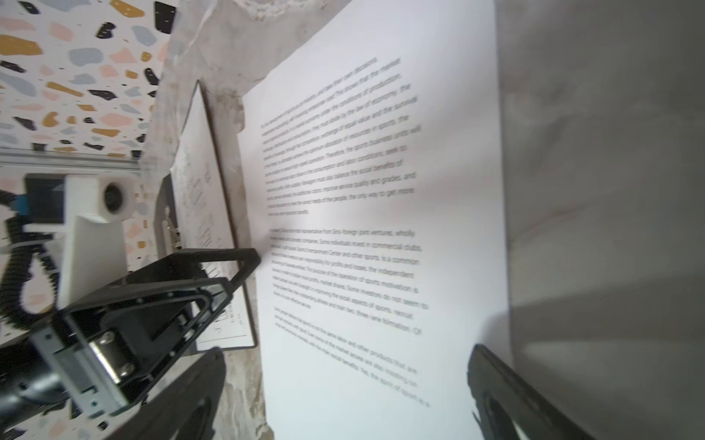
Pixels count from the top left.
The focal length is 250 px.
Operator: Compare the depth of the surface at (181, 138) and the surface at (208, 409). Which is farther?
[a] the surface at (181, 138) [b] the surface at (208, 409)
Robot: a
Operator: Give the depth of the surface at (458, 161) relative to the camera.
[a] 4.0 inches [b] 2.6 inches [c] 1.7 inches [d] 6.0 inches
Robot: a
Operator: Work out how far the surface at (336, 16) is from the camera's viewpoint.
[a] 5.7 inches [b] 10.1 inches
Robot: a
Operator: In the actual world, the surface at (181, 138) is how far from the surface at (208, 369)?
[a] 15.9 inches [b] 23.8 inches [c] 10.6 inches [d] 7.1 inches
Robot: a
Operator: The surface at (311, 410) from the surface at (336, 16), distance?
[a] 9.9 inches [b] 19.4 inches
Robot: a
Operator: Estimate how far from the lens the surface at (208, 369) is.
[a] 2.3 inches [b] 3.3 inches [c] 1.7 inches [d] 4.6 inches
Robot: b
